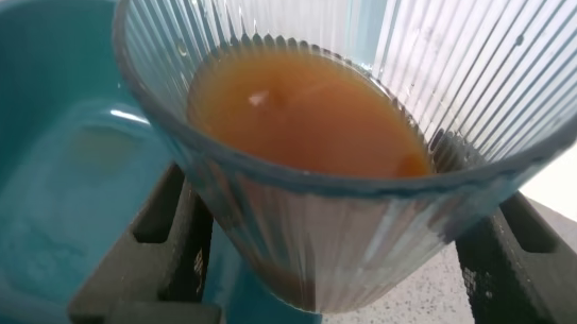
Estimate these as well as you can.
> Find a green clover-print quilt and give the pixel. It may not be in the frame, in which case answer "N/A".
N/A
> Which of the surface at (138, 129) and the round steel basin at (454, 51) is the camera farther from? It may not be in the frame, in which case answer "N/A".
N/A
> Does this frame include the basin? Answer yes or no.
Yes
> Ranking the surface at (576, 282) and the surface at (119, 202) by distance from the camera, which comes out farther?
That would be the surface at (119, 202).
